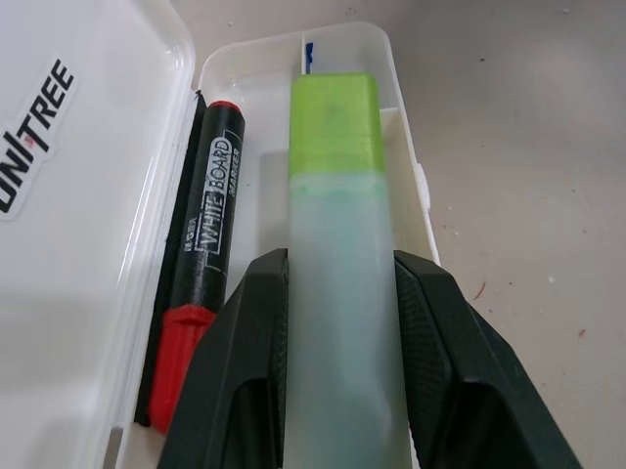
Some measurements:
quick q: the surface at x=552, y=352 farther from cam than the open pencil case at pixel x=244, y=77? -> no
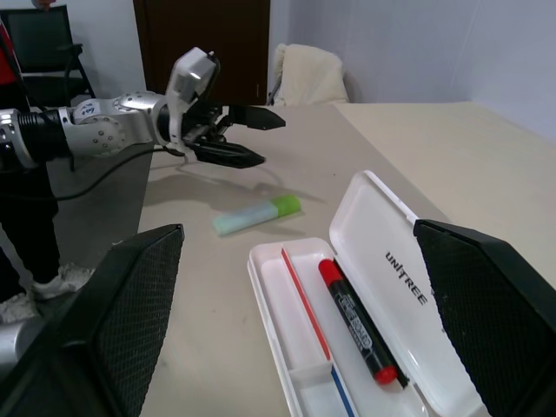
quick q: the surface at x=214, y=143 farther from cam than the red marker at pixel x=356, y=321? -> yes
